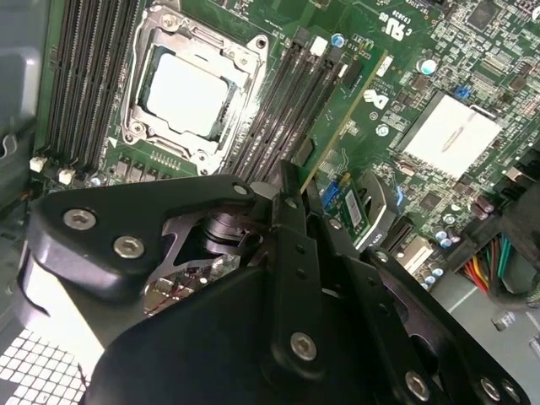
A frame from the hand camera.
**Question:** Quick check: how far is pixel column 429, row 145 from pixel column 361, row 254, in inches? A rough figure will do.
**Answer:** My estimate is 5 inches.

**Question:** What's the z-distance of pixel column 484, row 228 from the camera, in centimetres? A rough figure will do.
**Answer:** That's 23 centimetres.

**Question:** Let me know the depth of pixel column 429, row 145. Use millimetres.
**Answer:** Roughly 205 millimetres.

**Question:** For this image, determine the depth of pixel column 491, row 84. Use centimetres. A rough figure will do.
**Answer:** Close to 20 centimetres.

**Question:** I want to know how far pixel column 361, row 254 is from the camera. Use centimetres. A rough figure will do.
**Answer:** It's 12 centimetres away.

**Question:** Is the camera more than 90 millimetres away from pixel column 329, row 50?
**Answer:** yes

